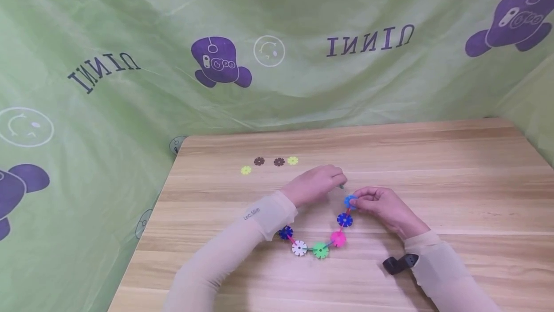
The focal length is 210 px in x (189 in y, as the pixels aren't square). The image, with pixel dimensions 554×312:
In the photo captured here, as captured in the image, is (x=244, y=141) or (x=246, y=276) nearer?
(x=246, y=276)

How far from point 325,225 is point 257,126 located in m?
0.389

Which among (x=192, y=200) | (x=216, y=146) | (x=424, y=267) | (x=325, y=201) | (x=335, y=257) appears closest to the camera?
(x=424, y=267)

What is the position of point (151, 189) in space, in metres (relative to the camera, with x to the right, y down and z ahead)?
(-0.366, 0.107, 0.606)

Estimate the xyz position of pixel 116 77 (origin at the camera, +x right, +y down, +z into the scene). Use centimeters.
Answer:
(-39.9, -21.7, 51.3)

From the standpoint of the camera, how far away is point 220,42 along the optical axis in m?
0.441

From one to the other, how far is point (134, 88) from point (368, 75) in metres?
0.610

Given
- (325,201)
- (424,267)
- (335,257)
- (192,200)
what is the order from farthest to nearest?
(192,200) > (325,201) > (335,257) > (424,267)

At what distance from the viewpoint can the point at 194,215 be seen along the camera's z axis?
562 millimetres

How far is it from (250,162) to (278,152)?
3.66 inches

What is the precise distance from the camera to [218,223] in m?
0.539

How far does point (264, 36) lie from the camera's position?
0.449m

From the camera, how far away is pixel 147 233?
1.794ft

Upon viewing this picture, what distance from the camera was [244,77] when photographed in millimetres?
506

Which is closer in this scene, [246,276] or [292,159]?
[246,276]

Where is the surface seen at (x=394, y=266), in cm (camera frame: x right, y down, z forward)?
(22.1, 23.0, 38.8)

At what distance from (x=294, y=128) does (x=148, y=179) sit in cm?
47.2

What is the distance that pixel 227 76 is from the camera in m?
0.503

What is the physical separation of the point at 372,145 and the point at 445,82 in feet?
0.794

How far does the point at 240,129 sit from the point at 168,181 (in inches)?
11.17

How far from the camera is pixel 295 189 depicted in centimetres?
41.5

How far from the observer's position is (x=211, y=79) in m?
0.514

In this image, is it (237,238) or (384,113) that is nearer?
(237,238)
